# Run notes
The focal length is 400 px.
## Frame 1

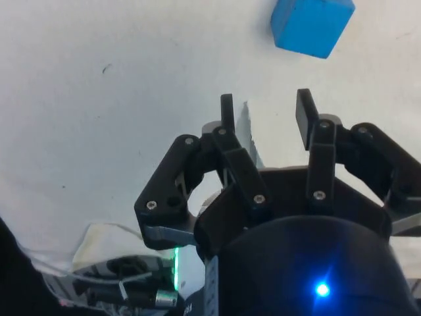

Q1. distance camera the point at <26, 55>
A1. Approx. 16.1 inches.

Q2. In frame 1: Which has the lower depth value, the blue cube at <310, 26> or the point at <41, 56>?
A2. The blue cube at <310, 26>.

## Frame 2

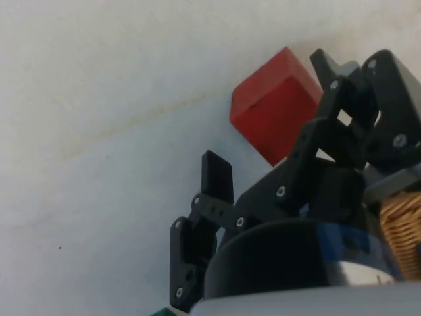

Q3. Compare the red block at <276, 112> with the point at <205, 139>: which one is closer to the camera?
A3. The red block at <276, 112>.

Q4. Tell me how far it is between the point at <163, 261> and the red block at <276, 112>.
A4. Approx. 8.6 inches.

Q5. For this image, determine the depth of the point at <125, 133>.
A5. Approx. 12.6 inches.

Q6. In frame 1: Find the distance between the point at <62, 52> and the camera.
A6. Approx. 16.0 inches.

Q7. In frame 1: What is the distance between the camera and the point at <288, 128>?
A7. Approx. 18.8 inches.

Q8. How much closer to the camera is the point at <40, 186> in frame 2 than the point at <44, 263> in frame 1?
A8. 13.5 inches.

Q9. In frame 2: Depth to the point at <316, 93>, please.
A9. Approx. 10.0 inches.

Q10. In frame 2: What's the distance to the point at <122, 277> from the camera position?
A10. Approx. 16.3 inches.

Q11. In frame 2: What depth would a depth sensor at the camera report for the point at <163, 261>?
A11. Approx. 15.6 inches.

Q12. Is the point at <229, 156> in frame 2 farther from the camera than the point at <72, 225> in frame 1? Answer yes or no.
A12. No.

